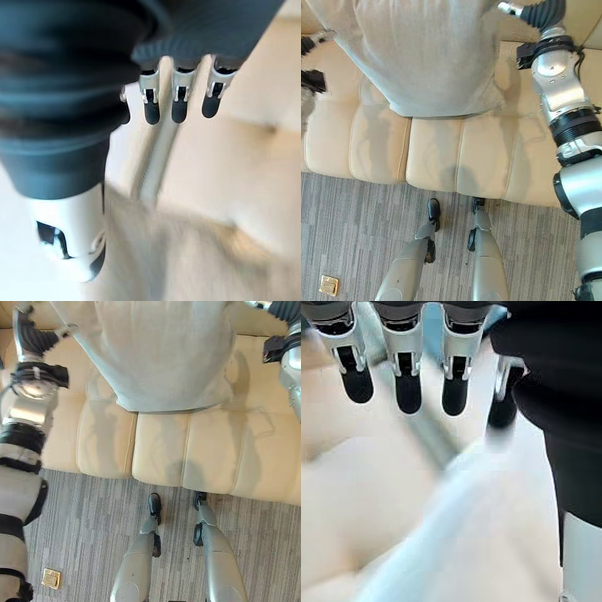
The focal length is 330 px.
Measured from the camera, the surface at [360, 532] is 46.9cm away.
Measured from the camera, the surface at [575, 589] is 7.8cm away.
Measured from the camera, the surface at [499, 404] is 17.3cm away.
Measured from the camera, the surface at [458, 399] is 19.3cm away.
